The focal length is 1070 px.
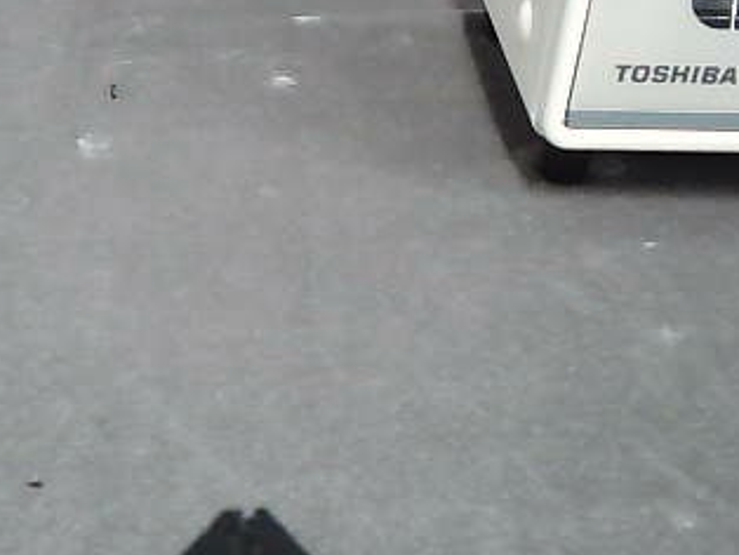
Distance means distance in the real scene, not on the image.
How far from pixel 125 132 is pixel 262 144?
5.7 centimetres

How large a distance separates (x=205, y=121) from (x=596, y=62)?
0.161 m

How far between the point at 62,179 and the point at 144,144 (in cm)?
4.2

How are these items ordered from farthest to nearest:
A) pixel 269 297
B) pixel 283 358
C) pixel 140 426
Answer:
pixel 269 297
pixel 283 358
pixel 140 426

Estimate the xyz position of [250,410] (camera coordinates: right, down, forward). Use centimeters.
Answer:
(-3.4, 3.8, 30.0)

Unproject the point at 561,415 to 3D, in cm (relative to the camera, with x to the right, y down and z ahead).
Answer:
(5.4, 3.9, 31.1)

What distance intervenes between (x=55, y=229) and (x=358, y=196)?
11.4 cm

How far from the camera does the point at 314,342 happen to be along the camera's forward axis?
0.329 meters

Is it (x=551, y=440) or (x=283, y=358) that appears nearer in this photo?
(x=551, y=440)

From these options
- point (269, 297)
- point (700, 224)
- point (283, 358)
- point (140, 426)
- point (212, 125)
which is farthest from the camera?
point (212, 125)

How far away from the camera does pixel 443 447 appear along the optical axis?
0.968 ft

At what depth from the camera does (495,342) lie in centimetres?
33.7

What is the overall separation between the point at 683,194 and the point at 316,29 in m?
0.209

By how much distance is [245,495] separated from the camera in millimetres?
273

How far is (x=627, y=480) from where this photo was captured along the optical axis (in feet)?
0.954

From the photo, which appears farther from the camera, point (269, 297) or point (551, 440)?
point (269, 297)

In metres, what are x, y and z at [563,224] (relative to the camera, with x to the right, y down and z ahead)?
(0.069, -0.019, 0.399)

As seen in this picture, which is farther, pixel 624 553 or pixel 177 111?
pixel 177 111

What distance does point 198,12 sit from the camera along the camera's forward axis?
0.552 meters

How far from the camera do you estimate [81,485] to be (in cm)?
27.0

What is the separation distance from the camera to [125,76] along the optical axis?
1.586 ft

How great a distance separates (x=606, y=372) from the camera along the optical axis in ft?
1.078

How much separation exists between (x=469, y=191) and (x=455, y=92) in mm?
89
